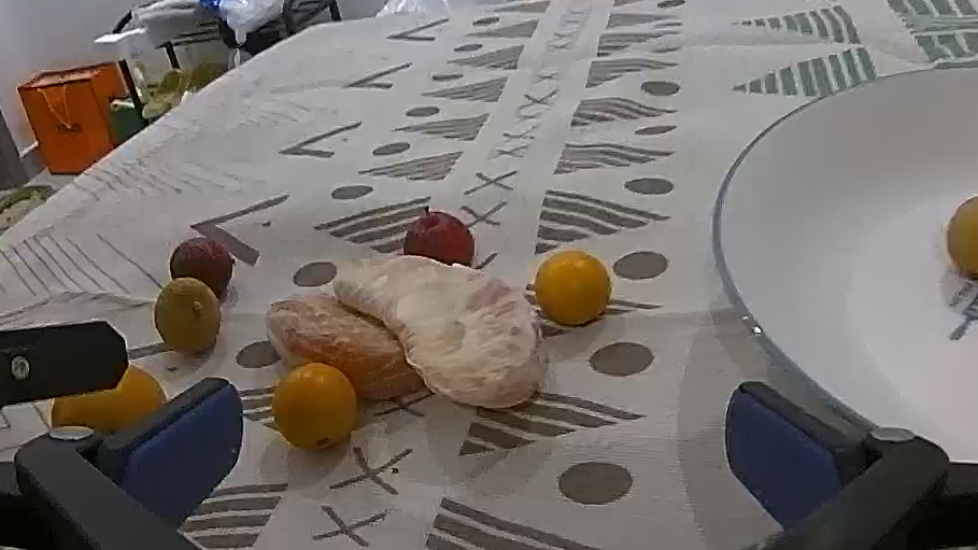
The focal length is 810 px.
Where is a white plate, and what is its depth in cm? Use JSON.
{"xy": [833, 210], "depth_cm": 25.1}
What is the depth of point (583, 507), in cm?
19.5
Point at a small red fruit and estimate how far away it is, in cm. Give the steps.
Pixel: (438, 235)
Edge pixels: (408, 229), (475, 244)
Size in pixels = √((475 − 408)² + (244 − 229)²) = 69 px
Real size ≈ 2.5 cm
Distance = focal length × real size ÷ size in pixels = 810 × 2.5 ÷ 69 = 29.3 cm
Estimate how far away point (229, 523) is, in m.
0.209
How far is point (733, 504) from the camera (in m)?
0.184
